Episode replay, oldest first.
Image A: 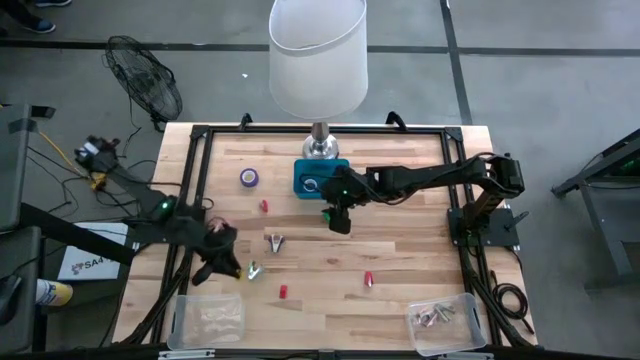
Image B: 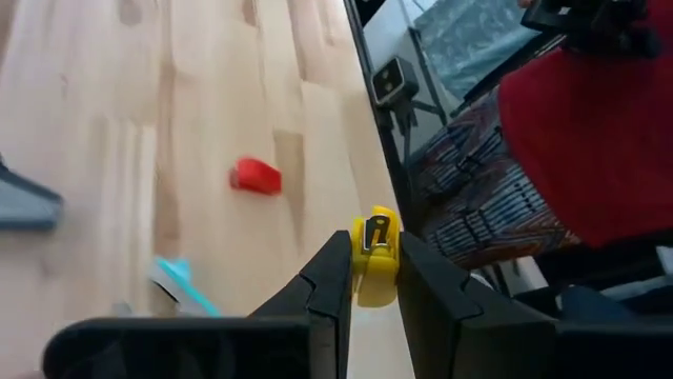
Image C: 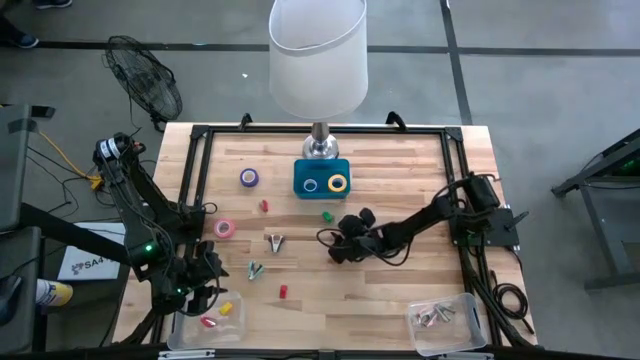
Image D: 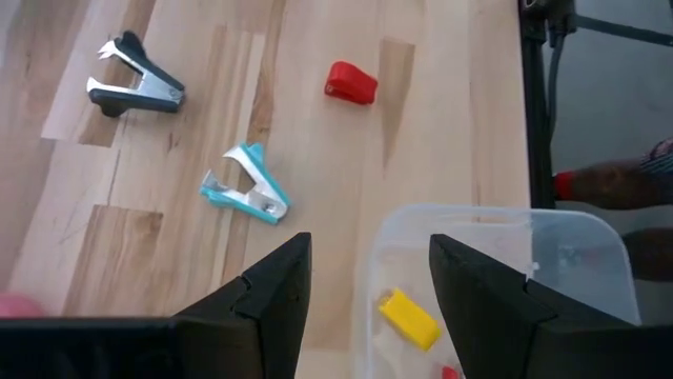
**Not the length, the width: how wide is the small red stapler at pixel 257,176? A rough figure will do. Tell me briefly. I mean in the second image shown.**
About 1 in.

